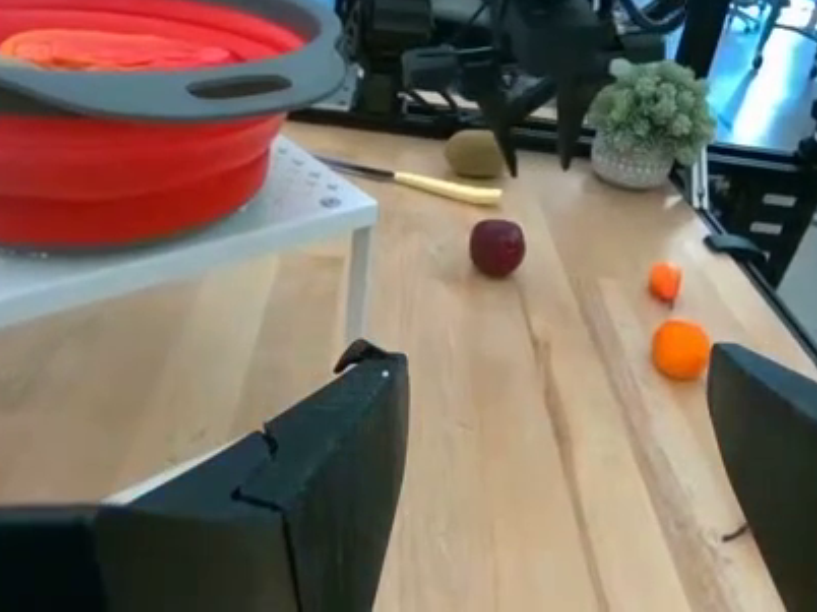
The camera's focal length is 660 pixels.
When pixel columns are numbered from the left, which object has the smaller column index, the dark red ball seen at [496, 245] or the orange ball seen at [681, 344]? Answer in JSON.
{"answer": "the dark red ball"}
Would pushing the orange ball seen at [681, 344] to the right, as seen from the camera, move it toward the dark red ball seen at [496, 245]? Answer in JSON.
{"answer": "no"}
